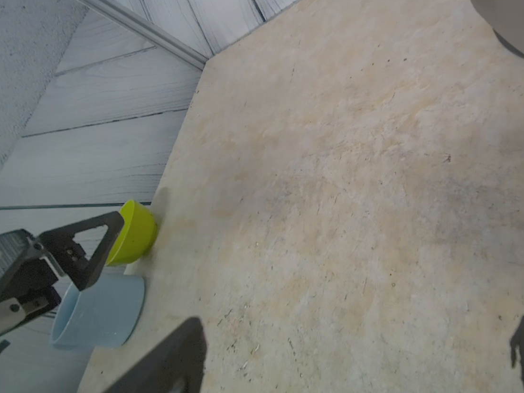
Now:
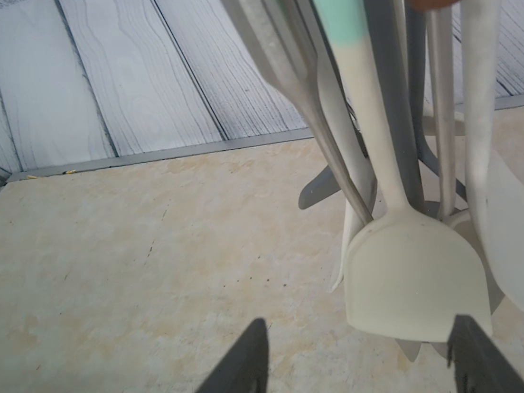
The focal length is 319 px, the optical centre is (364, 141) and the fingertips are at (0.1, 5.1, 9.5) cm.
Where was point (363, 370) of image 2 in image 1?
[496, 108]
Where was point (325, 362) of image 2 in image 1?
[451, 110]
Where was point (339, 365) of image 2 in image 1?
[466, 109]
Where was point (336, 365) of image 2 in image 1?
[463, 110]
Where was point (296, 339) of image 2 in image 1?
[419, 99]
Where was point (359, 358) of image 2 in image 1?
[490, 98]
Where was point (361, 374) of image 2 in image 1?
[493, 112]
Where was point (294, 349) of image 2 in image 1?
[417, 107]
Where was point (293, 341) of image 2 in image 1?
[417, 101]
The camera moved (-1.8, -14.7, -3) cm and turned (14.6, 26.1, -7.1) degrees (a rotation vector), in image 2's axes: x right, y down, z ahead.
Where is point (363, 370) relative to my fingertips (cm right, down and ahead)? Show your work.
In image 1: (496, 108)
Lens distortion: small, but non-square pixels can throw off triangulation
Depth by eye ≈ 29.0 cm
Right of the camera ≈ 0.0 cm
Down from the camera ≈ 19.4 cm
From the fingertips = (right, down, depth) − fingertips = (0.0, 19.4, 29.0) − (0.1, 5.1, 9.5) = (-0.1, 14.3, 19.5) cm
Between the fingers? no
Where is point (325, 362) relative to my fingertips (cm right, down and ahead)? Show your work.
In image 1: (451, 110)
Lens distortion: small, but non-square pixels can throw off triangulation
Depth by eye ≈ 30.1 cm
Right of the camera ≈ -3.7 cm
Down from the camera ≈ 19.5 cm
From the fingertips = (right, down, depth) − fingertips = (-3.7, 19.5, 30.1) − (0.1, 5.1, 9.5) = (-3.8, 14.4, 20.6) cm
Between the fingers? no
